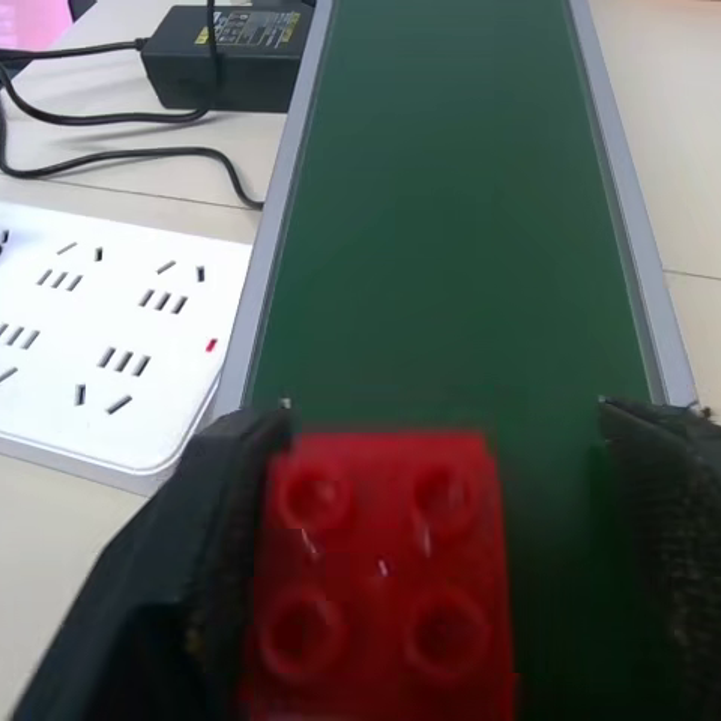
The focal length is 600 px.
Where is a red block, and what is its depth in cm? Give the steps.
Pixel: (385, 579)
Opposite edges: (256, 576), (506, 576)
Apparent size = 506 - 256 = 250 px
True size ≈ 3.3 cm
Depth = focal length · true size / apparent size = 600 · 3.3 / 250 = 7.9 cm
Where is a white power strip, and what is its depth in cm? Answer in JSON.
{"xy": [68, 329], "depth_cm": 19.4}
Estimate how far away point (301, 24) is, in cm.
29.6
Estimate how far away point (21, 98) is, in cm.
32.7
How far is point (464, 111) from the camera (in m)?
0.178
